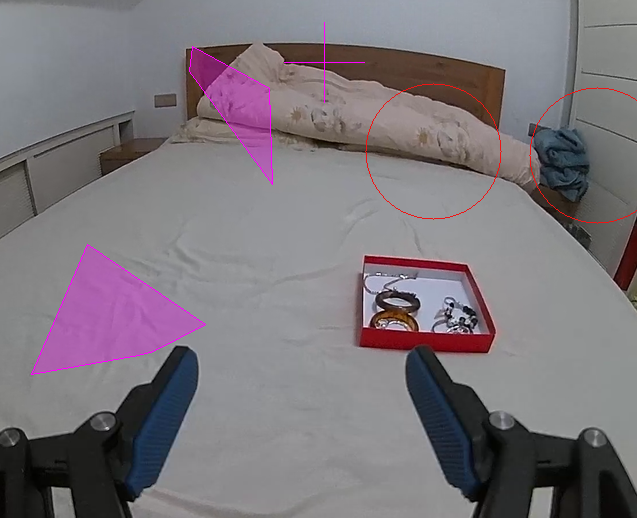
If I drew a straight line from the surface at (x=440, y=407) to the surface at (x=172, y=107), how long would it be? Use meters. 2.344
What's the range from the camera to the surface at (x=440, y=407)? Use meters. 0.086
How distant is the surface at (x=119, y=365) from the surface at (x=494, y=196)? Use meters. 1.238
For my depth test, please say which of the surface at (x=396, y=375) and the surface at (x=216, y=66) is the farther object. surface at (x=216, y=66)
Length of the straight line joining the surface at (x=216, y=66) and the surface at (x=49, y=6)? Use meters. 1.062
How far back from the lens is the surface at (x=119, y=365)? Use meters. 0.414
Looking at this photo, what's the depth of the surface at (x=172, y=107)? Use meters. 1.971
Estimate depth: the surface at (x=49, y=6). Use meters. 0.980
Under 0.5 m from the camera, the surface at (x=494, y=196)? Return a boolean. False
